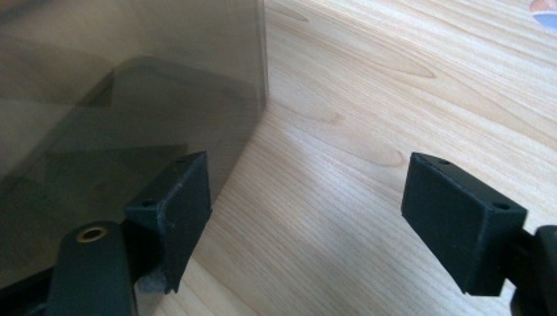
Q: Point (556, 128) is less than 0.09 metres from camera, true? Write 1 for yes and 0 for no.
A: 0
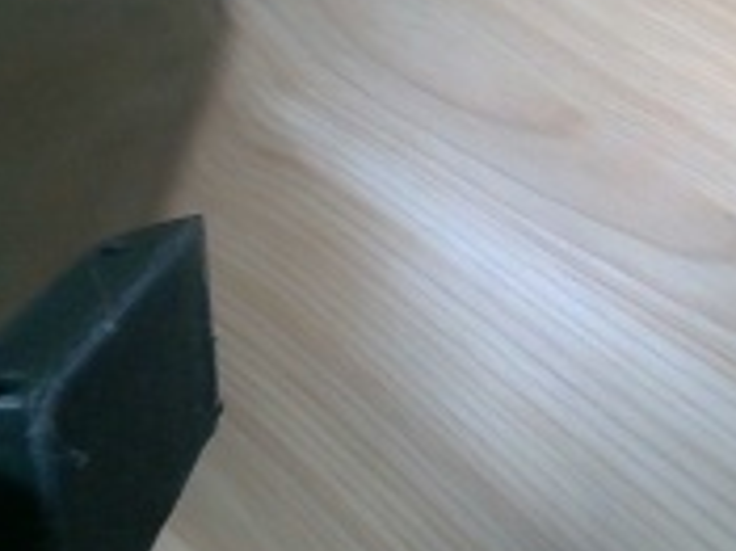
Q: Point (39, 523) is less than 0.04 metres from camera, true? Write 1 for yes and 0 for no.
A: 0
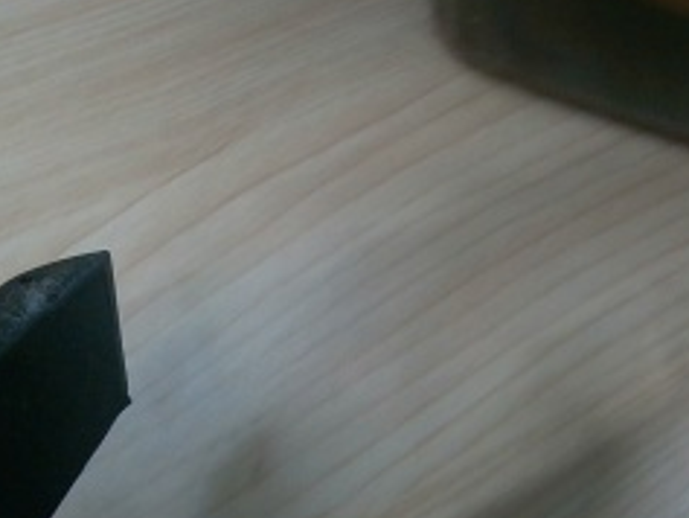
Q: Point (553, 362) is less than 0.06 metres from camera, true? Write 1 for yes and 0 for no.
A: 0
